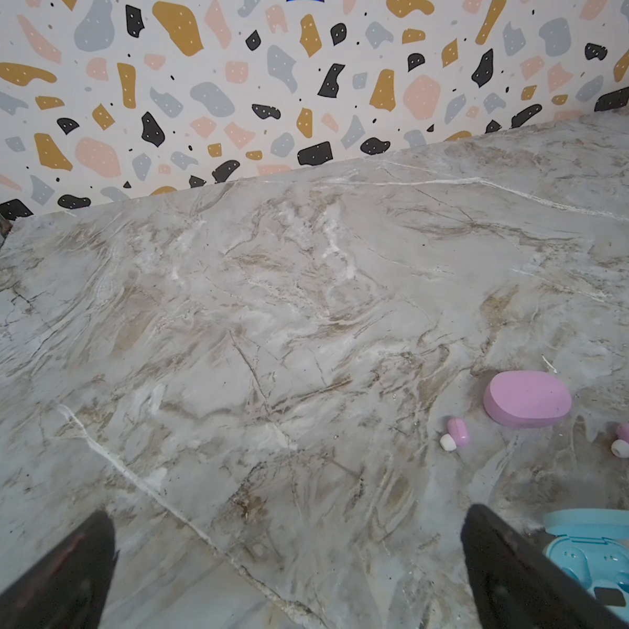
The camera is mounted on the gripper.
From the fingertips, how far forward (along the gripper axis) is the pink charging case at (526, 400)? Round it.
Answer: About 6 in.
To center the gripper on the blue charging case at (585, 551), go left or right?
Answer: Right.
Give the lateral move that would center the gripper on the pink charging case at (526, 400). Round it.
Answer: Right: 7 in.
distance from camera to the blue charging case at (585, 551)? Round it.
Answer: About 9 in.
How far should the fingers shift up or down, in the wrist frame, to be in line with the blue charging case at (585, 551)? Round it.
Answer: Down: 5 in.
